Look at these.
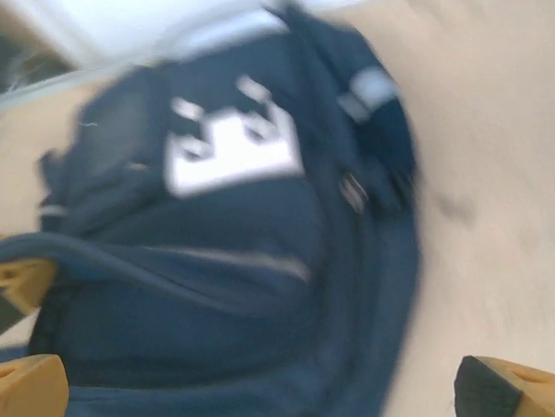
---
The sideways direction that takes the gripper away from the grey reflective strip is left.
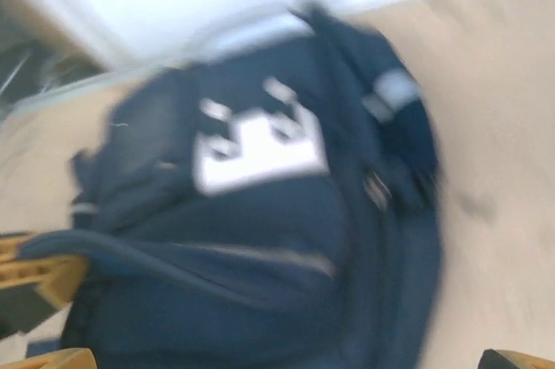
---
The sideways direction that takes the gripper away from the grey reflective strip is left.
